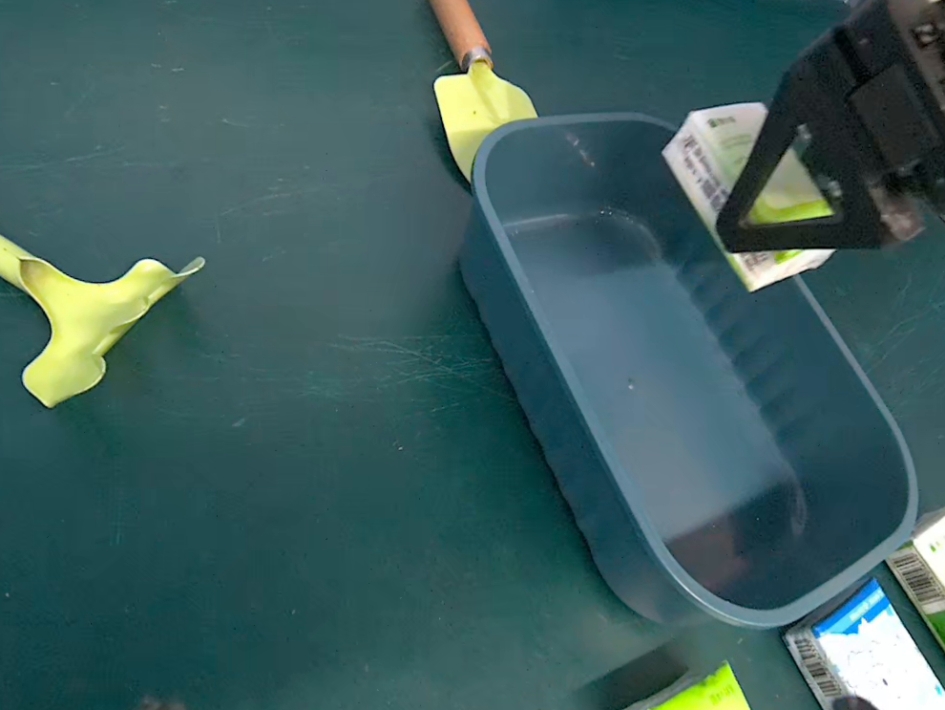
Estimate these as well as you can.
Q: Find the gripper displacement, left-right and up-down in the camera view, that aligns it with the yellow-green toy trowel at pixel (480,103). Reply in plain English.
A: The move is 1.8 centimetres left and 3.2 centimetres up.
Q: How far away along the pointing direction is the yellow-green toy trowel at pixel (480,103) from the gripper fingertips? Reply in plain English.
A: Estimated 33.8 centimetres.
